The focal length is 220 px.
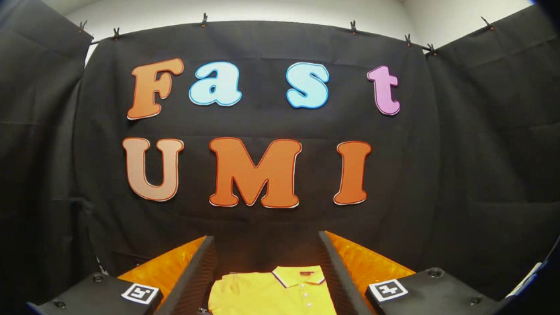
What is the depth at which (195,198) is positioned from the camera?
838mm

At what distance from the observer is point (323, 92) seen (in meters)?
0.92

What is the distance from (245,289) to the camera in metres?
0.46

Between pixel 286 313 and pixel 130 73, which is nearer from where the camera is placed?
pixel 286 313

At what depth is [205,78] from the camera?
0.88 meters

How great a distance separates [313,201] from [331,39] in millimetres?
912

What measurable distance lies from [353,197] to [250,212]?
1.447ft

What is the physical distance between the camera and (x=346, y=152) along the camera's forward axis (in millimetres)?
905

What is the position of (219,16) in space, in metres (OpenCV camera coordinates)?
(-0.349, -0.958, 1.013)

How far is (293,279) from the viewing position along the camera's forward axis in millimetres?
505

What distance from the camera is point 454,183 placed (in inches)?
34.23

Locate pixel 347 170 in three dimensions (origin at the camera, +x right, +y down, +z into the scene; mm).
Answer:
(286, 66, 902)

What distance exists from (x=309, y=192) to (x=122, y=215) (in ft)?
2.86

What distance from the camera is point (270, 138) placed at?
87.7cm

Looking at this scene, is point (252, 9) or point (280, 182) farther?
point (252, 9)

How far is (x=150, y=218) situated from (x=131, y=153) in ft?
1.13

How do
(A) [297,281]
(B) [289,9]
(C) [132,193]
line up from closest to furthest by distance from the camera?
(A) [297,281] < (C) [132,193] < (B) [289,9]

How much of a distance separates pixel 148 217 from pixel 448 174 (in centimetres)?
148.8

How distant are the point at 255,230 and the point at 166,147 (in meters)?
0.54

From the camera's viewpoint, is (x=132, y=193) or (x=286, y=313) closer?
(x=286, y=313)

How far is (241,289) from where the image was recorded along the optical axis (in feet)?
1.49

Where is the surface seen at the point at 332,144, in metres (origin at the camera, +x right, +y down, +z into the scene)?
(0.221, -0.063, 0.901)

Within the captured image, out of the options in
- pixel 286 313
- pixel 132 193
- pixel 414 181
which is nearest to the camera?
pixel 286 313
